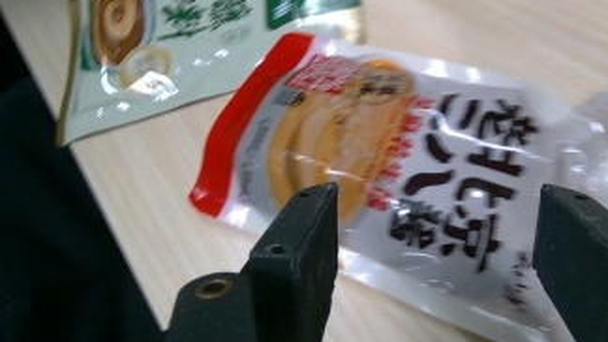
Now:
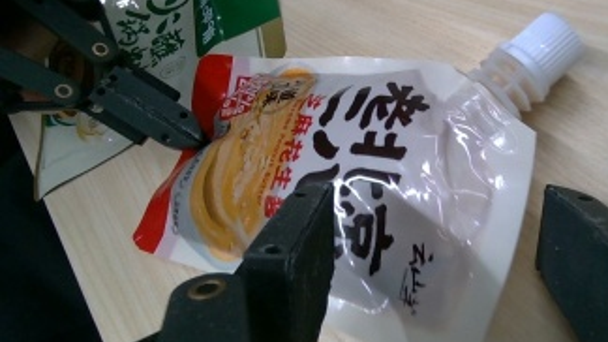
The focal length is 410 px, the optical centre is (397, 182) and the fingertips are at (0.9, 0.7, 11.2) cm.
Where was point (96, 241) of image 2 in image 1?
[139, 197]
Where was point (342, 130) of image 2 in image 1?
[457, 138]
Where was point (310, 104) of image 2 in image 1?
[418, 105]
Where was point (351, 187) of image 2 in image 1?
[466, 193]
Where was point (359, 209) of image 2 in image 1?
[475, 214]
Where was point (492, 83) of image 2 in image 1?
[603, 122]
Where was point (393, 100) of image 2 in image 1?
[506, 118]
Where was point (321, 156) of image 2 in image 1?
[435, 159]
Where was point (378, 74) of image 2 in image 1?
[479, 85]
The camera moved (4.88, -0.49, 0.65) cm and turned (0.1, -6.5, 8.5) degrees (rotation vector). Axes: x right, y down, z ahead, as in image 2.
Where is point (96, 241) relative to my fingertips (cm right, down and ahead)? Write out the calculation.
Same point in image 1: (139, 197)
Lens distortion: small
Without the rotation = (139, 197) rotated by (-0.1, 6.5, -8.5) degrees = (204, 229)
Shift in x = 204 - 96 = 108 px
Pixels from centre = 204 - 397 = -193 px
Depth = (focal length * move right - pixels from centre * move ahead) / shift = (410 * 4.88 - (-193) * 0.65) / 108 = (2000.8 - (-125.45)) / 108 = 2126.25 / 108 = 19.7 cm
Right of the camera ≈ -14.7 cm
Down from the camera ≈ 2.9 cm
From the fingertips = (right, down, depth) - fingertips = (-14.7, 2.9, 19.7) - (0.9, 0.7, 11.2) = (-15.6, 2.2, 8.5) cm
Between the fingers? no
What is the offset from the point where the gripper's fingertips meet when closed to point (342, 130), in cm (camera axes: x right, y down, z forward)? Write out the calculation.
Same point in image 1: (457, 138)
Lens distortion: small
Without the rotation = (457, 138) rotated by (-0.1, 6.5, -8.5) degrees = (498, 126)
Shift in x = 498 - 342 = 156 px
Pixels from centre = 498 - 397 = 101 px
Depth = (focal length * move right - pixels from centre * move ahead) / shift = (410 * 4.88 - 101 * 0.65) / 156 = (2000.8 - 65.65) / 156 = 1935.15 / 156 = 12.4 cm
Right of the camera = (x - centre x) * depth / focal length = (342 - 397) * 12.4 / 410 = -1.7 cm
Down from the camera = (y - centre y) * depth / focal length = (130 - 182) * 12.4 / 410 = -1.6 cm
From the fingertips = (right, down, depth) - fingertips = (-1.7, -1.6, 12.4) - (0.9, 0.7, 11.2) = (-2.6, -2.3, 1.2) cm
Between the fingers? no
